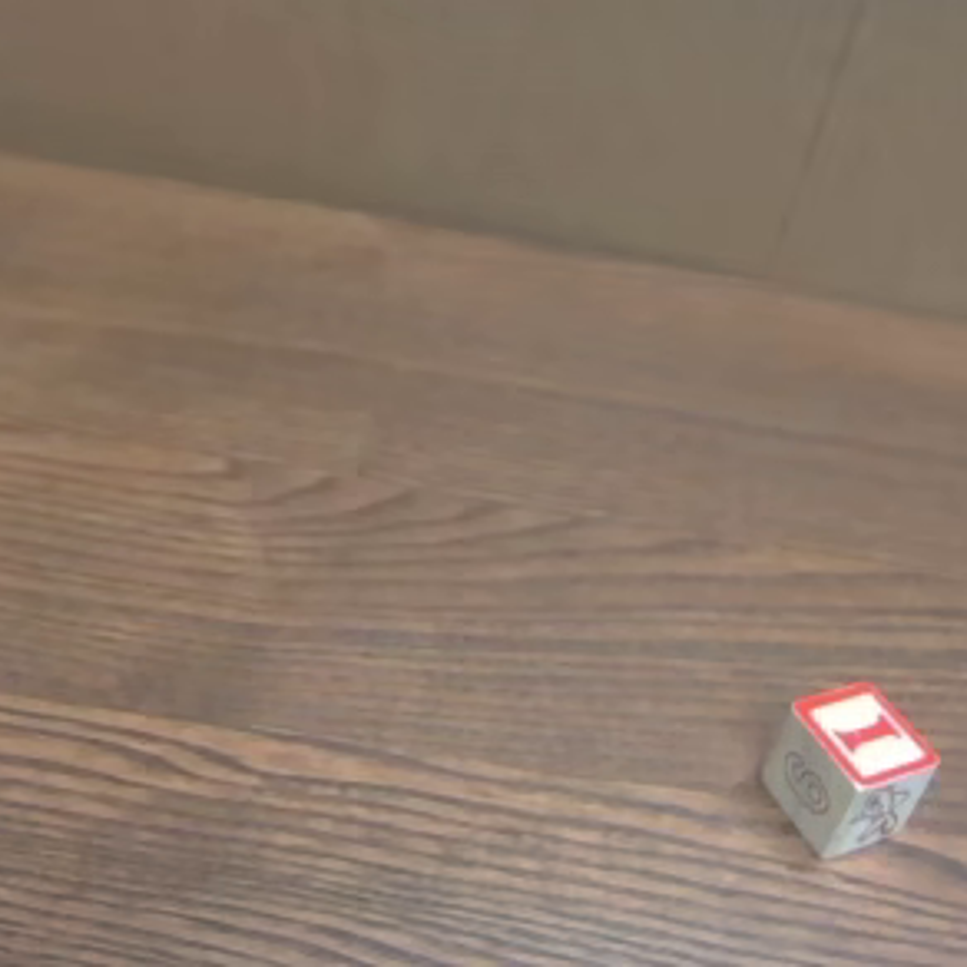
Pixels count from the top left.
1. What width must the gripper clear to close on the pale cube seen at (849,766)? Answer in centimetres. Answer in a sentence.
The real width of the pale cube seen at (849,766) is roughly 4.1 cm.
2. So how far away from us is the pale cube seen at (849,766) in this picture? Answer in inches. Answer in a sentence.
Along the camera's viewing axis, the pale cube seen at (849,766) is 11.0 in out.
